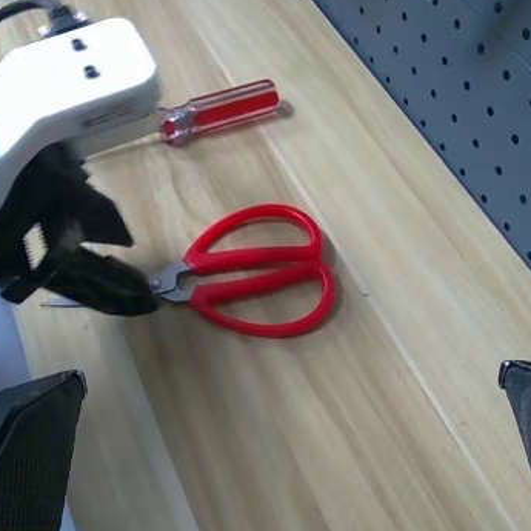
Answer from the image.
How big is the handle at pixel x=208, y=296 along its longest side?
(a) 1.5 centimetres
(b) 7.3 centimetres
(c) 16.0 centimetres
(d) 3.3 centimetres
b
